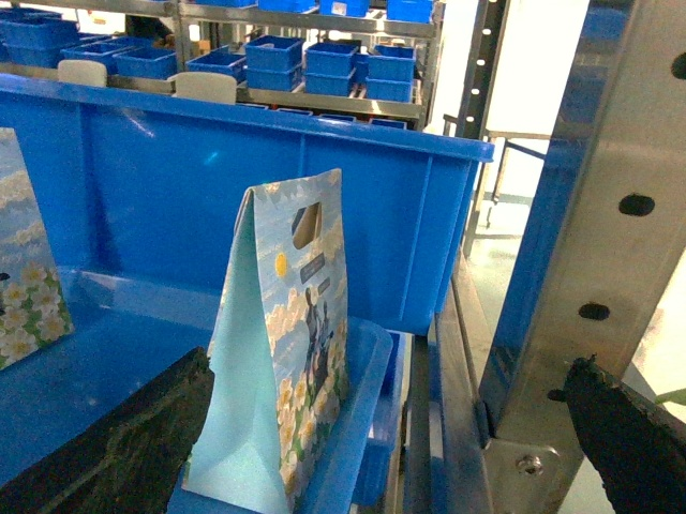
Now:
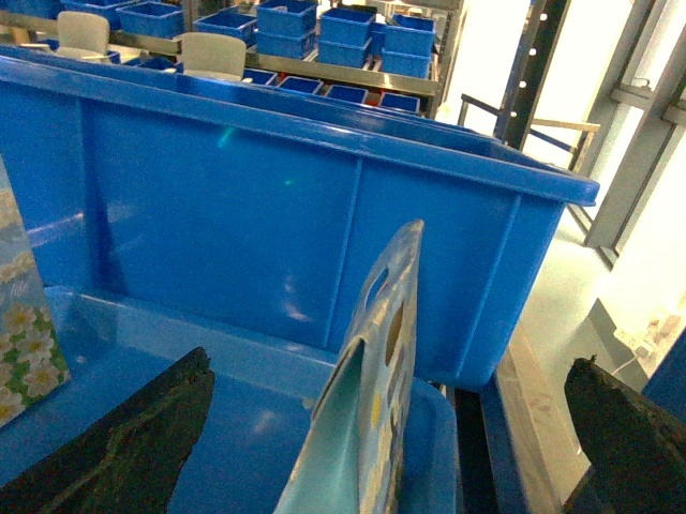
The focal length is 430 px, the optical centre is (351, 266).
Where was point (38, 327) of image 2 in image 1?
[48, 284]
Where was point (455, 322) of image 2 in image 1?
[394, 271]
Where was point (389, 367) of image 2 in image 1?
[301, 251]
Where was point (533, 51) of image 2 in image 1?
[481, 62]
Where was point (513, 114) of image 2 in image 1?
[470, 119]
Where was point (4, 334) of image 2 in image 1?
[21, 286]
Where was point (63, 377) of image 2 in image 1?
[68, 328]
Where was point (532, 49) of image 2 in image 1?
[479, 60]
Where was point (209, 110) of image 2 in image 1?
[182, 106]
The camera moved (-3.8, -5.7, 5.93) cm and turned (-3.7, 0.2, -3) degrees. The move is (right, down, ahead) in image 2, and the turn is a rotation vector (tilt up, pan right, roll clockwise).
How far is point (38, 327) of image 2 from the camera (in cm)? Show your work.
In image 1: (48, 284)
Lens distortion: small
With the camera's turn undone = (48, 284) rotated by (3.7, -0.2, 3) degrees = (46, 240)
Parallax in y = 240 - 327 = -87 px
Pixels from centre = 240 - 266 = -26 px
Depth = (focal length * move down - pixels from centre * move ahead) / parallax = (430 * (-5.7) - (-26) * 5.93) / (-87) = (-2451 - (-154.18)) / (-87) = -2296.82 / (-87) = 26.4 cm
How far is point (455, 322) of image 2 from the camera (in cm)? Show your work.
In image 1: (394, 271)
Lens distortion: small
With the camera's turn undone = (394, 271) rotated by (3.7, -0.2, 3) degrees = (393, 245)
Parallax in y = 245 - 322 = -77 px
Pixels from centre = 245 - 266 = -21 px
Depth = (focal length * move down - pixels from centre * move ahead) / parallax = (430 * (-5.7) - (-21) * 5.93) / (-77) = (-2451 - (-124.53)) / (-77) = -2326.47 / (-77) = 30.2 cm
